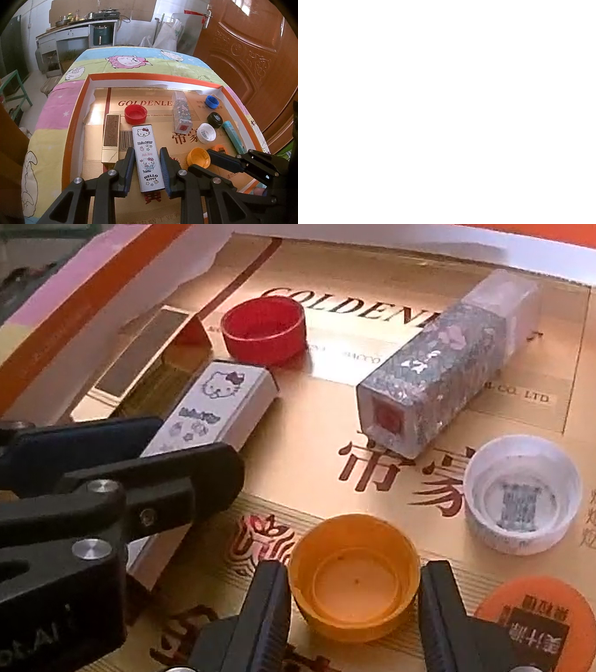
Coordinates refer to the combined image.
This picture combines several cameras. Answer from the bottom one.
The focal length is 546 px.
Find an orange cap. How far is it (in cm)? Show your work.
Location: (356, 578)
Opposite edges: (342, 515), (371, 641)
Size in pixels = sqrt((371 - 342)^2 + (641 - 515)^2) = 129 px
True size: about 3.0 cm
Distance = focal length * true size / size in pixels = 546 * 3.0 / 129 = 12.7 cm
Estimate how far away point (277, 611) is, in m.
0.103
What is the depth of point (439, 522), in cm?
14.1
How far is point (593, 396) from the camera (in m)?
0.163
